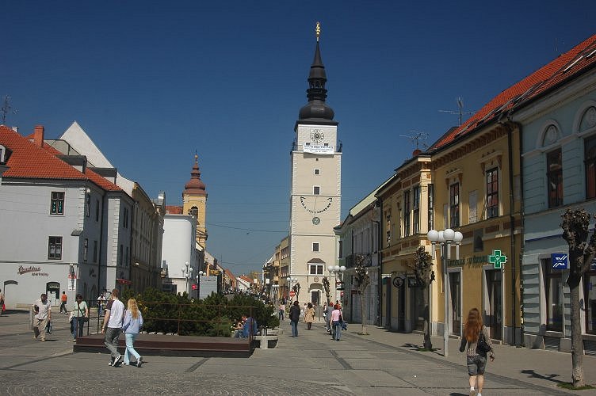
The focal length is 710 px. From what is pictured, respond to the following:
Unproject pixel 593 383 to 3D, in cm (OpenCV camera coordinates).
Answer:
(598, 377, 1433)

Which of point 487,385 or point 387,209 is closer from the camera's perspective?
point 487,385

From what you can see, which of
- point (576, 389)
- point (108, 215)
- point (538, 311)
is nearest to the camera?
point (576, 389)

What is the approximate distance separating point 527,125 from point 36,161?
37.0 metres

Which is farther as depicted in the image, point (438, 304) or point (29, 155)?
point (29, 155)

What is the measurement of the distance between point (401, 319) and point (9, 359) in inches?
1003

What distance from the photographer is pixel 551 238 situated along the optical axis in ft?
72.6

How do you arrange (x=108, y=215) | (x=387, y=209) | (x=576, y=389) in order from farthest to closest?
(x=108, y=215) > (x=387, y=209) > (x=576, y=389)

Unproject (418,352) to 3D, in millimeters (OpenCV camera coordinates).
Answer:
(4047, 5162, 23672)

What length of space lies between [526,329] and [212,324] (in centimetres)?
1049

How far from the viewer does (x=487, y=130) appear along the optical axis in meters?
26.9

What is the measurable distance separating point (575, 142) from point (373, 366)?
9114 millimetres

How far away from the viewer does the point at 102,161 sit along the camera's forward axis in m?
66.7

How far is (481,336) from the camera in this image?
12367mm

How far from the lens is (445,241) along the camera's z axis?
876 inches

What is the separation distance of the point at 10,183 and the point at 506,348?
122 feet

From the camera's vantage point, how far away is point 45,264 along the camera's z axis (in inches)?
1895

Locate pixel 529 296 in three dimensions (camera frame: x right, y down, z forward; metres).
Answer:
(7.72, 3.29, 23.55)

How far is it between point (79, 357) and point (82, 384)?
5.48 meters

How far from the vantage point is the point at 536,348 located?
903 inches

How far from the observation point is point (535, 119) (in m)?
23.5

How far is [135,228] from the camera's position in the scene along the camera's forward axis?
6512 centimetres

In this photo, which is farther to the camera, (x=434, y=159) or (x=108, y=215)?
(x=108, y=215)
